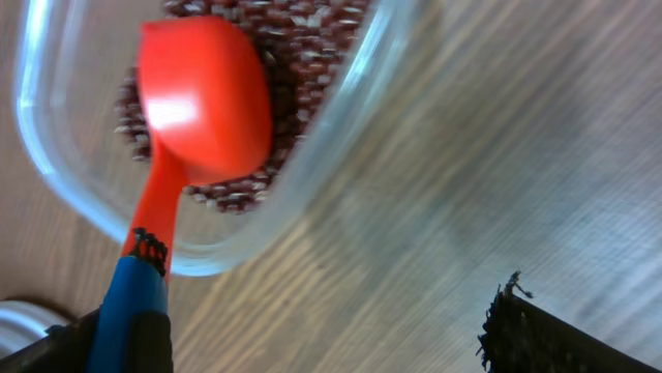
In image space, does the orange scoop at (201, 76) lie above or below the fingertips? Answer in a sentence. The orange scoop at (201, 76) appears above the fingertips in the frame.
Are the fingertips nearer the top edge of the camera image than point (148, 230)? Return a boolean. False.
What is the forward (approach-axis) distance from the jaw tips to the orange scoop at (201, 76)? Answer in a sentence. The orange scoop at (201, 76) lies ahead of the gripper tips, along the gripper axis, by 5.3cm.
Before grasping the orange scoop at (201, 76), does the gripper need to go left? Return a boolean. true
